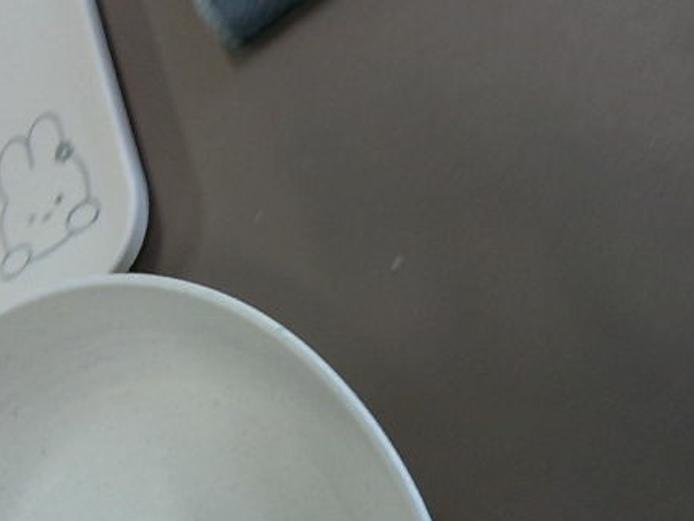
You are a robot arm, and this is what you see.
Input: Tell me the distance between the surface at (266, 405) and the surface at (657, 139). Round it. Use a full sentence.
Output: The distance separating the surface at (266, 405) and the surface at (657, 139) is roughly 5 in.
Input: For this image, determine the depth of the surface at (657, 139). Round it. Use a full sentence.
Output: The z-distance from the camera to the surface at (657, 139) is 8 in.
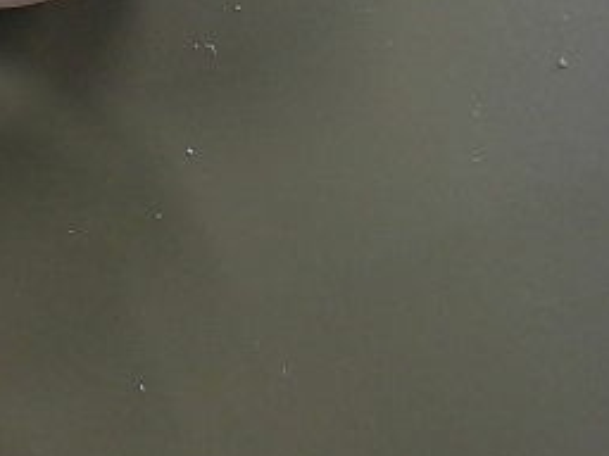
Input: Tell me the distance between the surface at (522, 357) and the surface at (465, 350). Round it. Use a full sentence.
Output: The distance separating the surface at (522, 357) and the surface at (465, 350) is roughly 1 in.
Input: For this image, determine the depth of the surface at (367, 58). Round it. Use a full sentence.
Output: The z-distance from the camera to the surface at (367, 58) is 21 in.
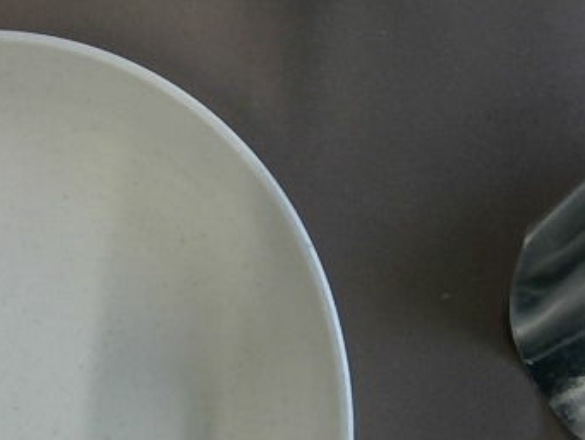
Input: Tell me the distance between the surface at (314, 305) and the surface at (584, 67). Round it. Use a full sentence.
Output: The distance separating the surface at (314, 305) and the surface at (584, 67) is roughly 4 in.
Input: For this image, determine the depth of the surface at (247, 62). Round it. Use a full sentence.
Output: The z-distance from the camera to the surface at (247, 62) is 9 in.
